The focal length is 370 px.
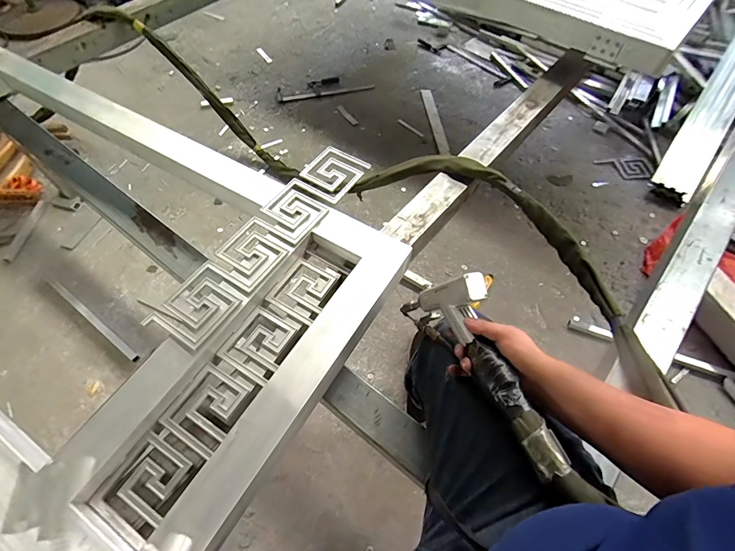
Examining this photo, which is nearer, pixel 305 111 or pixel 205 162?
pixel 205 162

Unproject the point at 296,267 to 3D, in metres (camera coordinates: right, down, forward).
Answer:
(-0.142, -0.016, 0.742)

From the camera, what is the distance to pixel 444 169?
93.9 cm

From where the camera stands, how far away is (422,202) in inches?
34.71

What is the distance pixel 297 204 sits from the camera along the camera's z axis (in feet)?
2.532

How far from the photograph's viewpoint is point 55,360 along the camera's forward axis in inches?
43.98

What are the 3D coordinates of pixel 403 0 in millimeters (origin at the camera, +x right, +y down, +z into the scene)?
(220, -1664, 2265)

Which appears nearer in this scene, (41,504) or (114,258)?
(41,504)

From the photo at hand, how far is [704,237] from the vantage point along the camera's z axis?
873 mm

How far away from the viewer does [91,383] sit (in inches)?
42.62

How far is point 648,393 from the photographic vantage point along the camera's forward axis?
2.191ft

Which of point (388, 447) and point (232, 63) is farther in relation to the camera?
point (232, 63)

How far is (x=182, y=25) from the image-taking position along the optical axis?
210.1 centimetres

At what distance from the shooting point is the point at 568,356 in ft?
3.683

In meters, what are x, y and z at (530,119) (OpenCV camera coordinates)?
(0.473, -0.454, 1.088)

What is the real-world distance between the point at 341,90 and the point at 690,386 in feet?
5.913

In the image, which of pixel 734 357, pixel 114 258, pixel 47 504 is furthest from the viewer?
pixel 114 258

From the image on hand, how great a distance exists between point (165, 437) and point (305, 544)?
0.512 metres

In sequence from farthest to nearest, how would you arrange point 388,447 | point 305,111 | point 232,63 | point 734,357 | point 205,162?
point 232,63 → point 305,111 → point 734,357 → point 205,162 → point 388,447

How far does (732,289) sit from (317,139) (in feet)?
5.242

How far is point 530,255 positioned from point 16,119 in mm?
1733

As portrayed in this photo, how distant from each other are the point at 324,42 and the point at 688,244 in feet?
6.351

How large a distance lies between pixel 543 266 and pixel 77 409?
4.999ft
